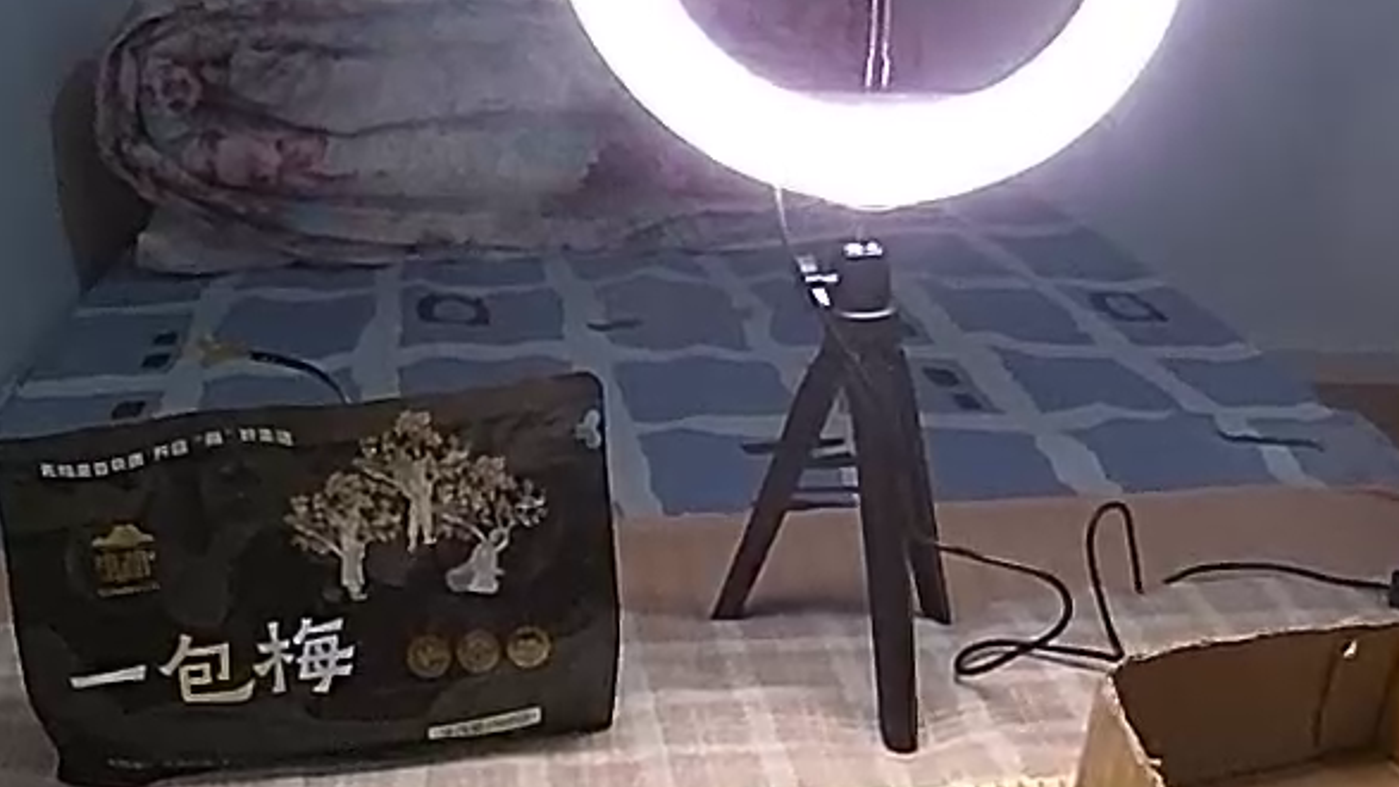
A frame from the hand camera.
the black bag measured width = 143 millimeters
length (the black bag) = 235 millimeters
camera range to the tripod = 580 millimeters
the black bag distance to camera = 558 millimeters
